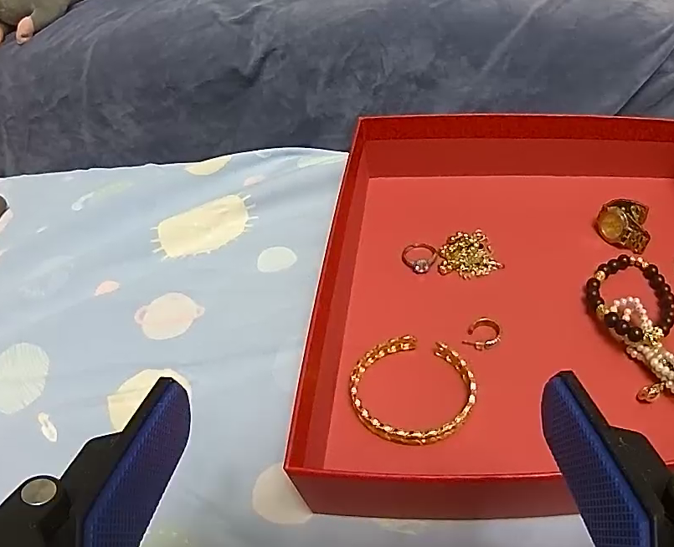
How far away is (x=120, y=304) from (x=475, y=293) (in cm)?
21.2

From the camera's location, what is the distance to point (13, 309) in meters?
0.311

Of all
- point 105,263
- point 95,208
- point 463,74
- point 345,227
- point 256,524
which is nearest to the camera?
point 256,524

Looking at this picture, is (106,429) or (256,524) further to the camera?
(106,429)

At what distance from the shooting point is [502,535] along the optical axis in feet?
0.606

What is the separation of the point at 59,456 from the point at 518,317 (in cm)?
25.1

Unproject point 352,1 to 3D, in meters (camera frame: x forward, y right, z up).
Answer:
(0.719, 0.019, 0.416)

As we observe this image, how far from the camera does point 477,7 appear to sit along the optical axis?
2.229ft

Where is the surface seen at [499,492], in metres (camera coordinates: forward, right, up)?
(0.167, 0.057, -0.079)

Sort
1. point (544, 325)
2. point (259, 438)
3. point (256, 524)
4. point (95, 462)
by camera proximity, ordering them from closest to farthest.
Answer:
point (95, 462) → point (256, 524) → point (259, 438) → point (544, 325)

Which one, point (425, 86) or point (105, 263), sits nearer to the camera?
point (105, 263)

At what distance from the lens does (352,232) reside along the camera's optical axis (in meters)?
0.300

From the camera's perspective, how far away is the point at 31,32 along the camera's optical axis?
0.846m

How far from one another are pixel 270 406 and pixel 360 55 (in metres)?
0.628

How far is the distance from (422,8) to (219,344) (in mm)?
632

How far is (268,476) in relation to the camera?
0.716ft

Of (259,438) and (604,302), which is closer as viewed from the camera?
(259,438)

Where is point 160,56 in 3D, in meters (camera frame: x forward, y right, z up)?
(0.779, -0.300, 0.357)

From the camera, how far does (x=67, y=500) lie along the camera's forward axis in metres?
0.068

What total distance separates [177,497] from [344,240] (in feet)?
0.519

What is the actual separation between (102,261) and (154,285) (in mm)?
55

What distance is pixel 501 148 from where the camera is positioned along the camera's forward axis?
1.085 ft

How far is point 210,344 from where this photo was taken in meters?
0.274
